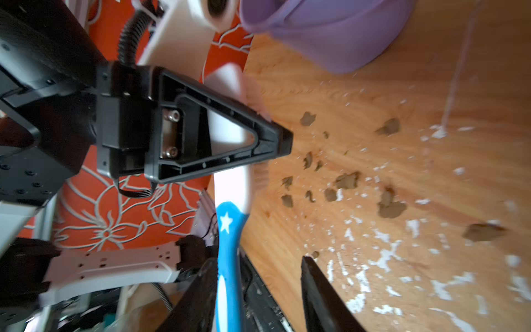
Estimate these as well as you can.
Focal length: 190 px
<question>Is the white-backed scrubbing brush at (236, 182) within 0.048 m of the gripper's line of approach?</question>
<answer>yes</answer>
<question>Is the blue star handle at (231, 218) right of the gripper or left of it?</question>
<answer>The blue star handle at (231, 218)? left.</answer>
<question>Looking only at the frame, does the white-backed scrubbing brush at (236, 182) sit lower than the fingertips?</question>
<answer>No.</answer>
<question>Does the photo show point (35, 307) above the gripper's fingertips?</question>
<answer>No.</answer>
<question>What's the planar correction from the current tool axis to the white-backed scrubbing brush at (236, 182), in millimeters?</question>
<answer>You'd move 16 mm to the left and 23 mm up.</answer>
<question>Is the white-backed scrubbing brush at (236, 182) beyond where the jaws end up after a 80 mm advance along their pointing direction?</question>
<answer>no</answer>
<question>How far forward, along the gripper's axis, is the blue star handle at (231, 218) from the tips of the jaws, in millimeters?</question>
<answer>Estimated 30 mm.</answer>
